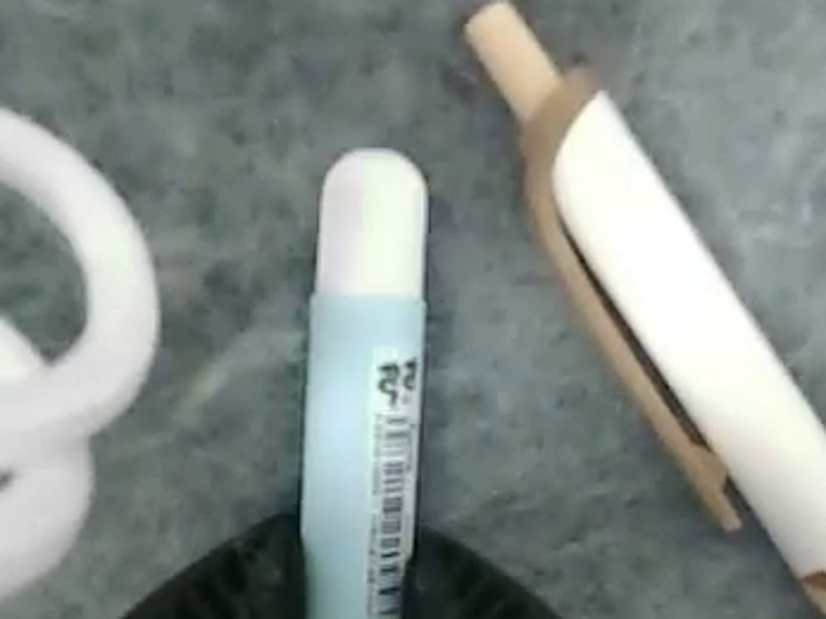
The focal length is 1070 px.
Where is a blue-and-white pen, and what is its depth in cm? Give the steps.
Pixel: (367, 296)
Opposite edges: (306, 551), (409, 557)
Apparent span = sqrt((409 - 306)**2 + (557 - 551)**2) = 103 px
Physical span ~ 1.1 cm
Depth = focal length * physical span / apparent span = 1070 * 1.1 / 103 = 11.4 cm
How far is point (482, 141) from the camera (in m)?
0.116
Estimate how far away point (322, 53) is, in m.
0.116
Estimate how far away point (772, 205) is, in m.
0.116
